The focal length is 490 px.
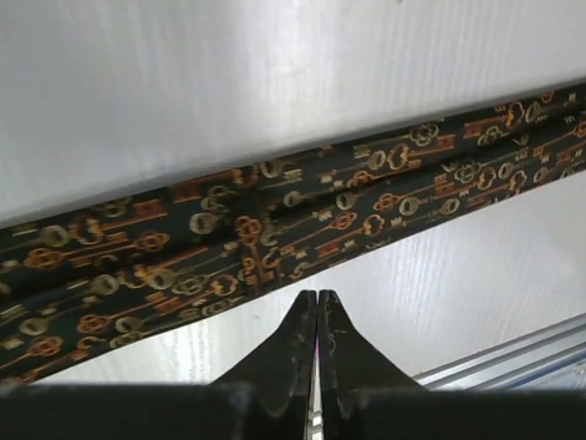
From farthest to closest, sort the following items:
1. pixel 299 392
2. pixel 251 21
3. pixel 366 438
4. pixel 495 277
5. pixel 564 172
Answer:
1. pixel 495 277
2. pixel 564 172
3. pixel 251 21
4. pixel 299 392
5. pixel 366 438

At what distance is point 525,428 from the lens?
0.030 meters

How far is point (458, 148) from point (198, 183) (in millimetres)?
108

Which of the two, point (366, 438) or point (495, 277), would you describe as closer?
point (366, 438)

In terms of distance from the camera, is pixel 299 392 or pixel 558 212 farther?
pixel 558 212

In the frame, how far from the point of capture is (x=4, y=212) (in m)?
0.151

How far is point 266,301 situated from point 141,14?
12.6 centimetres

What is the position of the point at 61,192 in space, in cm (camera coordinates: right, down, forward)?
(-7.2, -0.9, 15.5)

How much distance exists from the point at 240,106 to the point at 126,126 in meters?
0.036

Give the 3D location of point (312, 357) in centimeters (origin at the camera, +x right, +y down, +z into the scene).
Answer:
(0.4, 2.7, 9.5)

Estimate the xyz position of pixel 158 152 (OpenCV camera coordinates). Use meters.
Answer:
(-0.043, -0.022, 0.159)

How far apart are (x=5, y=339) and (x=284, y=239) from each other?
0.098 m

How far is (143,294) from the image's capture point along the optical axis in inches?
6.76

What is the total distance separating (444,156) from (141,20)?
4.89 inches

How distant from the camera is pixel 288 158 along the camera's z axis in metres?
0.172

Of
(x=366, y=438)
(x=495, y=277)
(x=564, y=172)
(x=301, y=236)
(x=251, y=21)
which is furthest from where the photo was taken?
(x=495, y=277)

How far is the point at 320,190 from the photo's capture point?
18.3 cm

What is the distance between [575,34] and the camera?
19.4cm

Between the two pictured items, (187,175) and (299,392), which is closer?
(299,392)

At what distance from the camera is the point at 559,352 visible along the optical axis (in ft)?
1.233

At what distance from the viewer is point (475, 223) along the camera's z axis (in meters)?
0.241

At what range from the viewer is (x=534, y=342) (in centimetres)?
34.8

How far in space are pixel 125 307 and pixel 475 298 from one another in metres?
0.203
